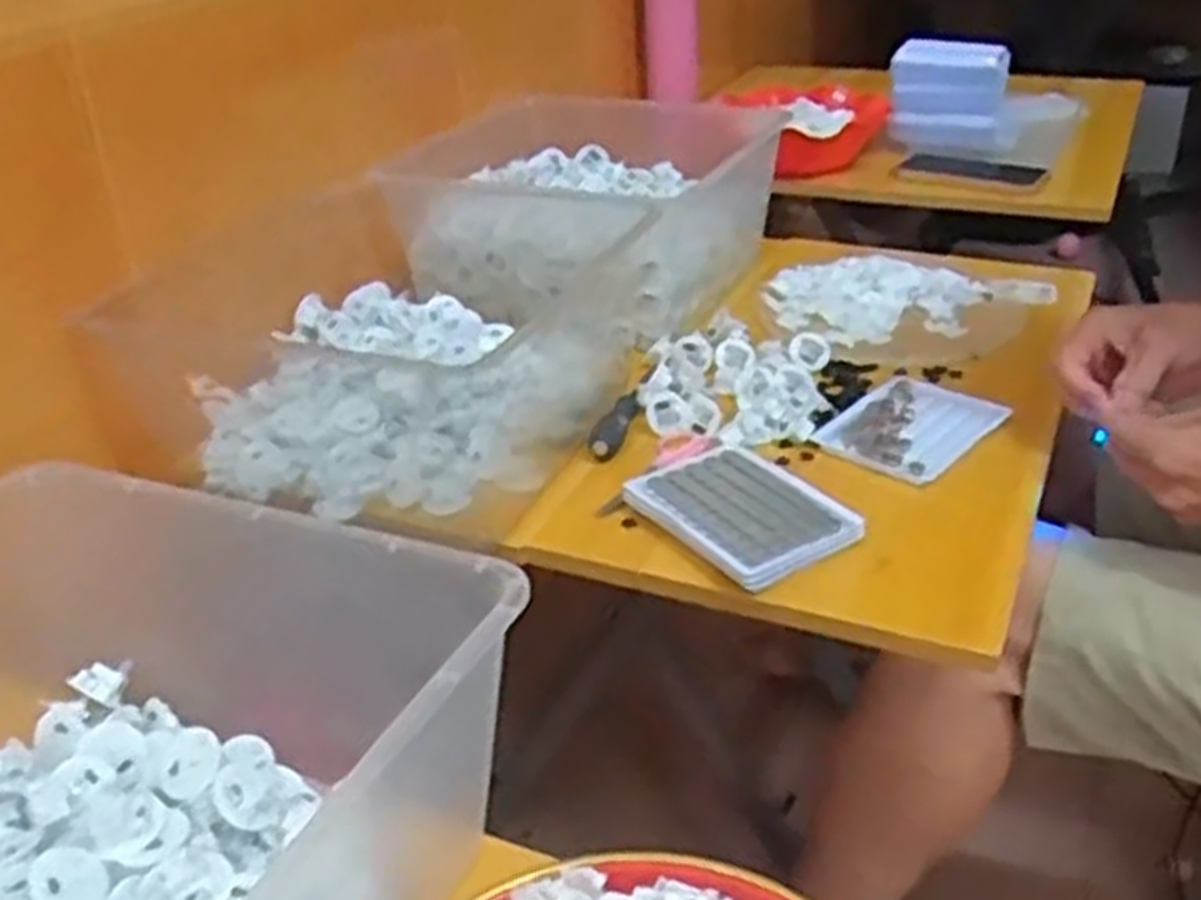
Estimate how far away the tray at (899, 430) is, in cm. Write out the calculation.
Edges: (811, 439), (1012, 411)
Actual span ≈ 14.8 cm
Span in the image = √((1012 − 811)² + (439 − 411)²) = 203 px
Focal length ≈ 1170 px
Distance = focal length × actual span / span in the image = 1170 × 14.8 / 203 = 85.3 cm
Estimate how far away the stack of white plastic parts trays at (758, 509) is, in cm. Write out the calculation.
Edges: (623, 486), (865, 532)
Actual span ≈ 16.0 cm
Span in the image = √((865 − 623)² + (532 − 486)²) = 246 px
Distance = focal length × actual span / span in the image = 1170 × 16.0 / 246 = 76.1 cm
